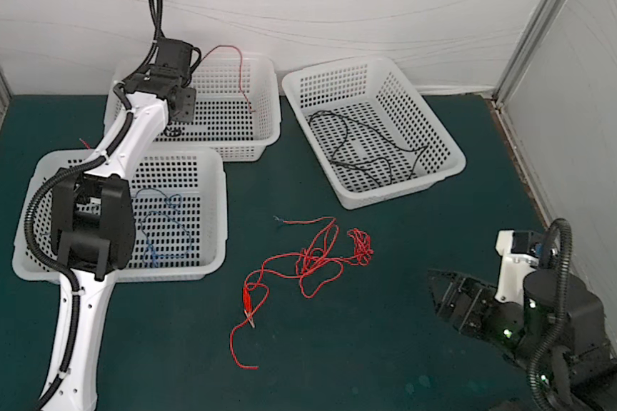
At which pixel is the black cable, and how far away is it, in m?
(362, 145), 1.143 m
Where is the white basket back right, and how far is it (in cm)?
(333, 104), 122.0 cm
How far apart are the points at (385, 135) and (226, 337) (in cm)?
57.2
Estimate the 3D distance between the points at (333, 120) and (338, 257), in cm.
36.5
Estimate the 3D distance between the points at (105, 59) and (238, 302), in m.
0.618
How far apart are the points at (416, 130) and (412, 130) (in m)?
0.013
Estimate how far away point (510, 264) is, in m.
0.646
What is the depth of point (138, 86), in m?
0.789
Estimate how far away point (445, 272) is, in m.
0.692
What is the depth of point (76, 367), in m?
0.654
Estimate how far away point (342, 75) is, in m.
1.186
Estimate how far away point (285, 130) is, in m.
1.064
